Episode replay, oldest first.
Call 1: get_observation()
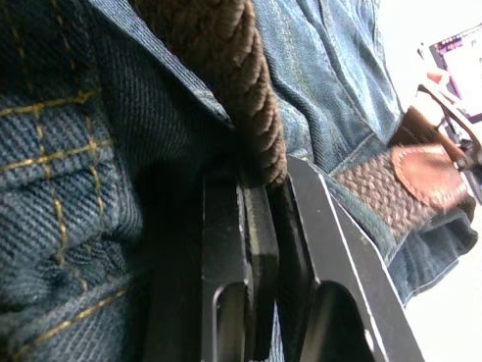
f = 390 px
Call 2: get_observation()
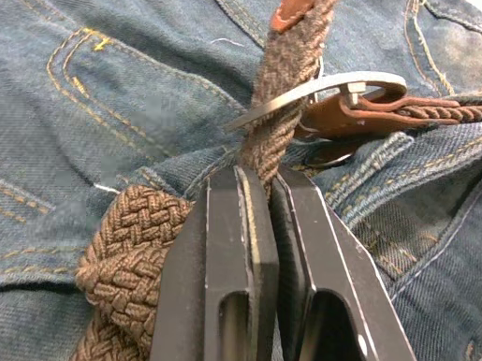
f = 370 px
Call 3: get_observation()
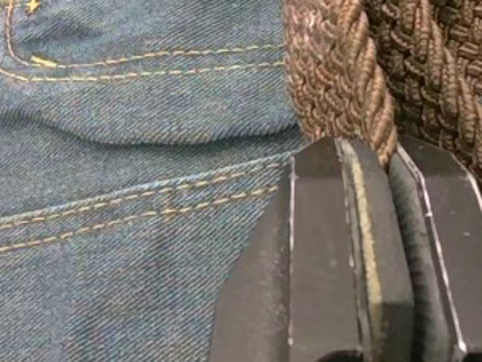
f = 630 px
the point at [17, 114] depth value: 19.4 centimetres
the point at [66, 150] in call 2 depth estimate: 13.9 centimetres
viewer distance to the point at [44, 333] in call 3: 16.4 centimetres
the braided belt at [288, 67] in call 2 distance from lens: 8.7 centimetres
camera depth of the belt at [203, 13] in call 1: 5.5 centimetres
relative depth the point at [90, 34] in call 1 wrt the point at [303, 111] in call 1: -7.5 centimetres
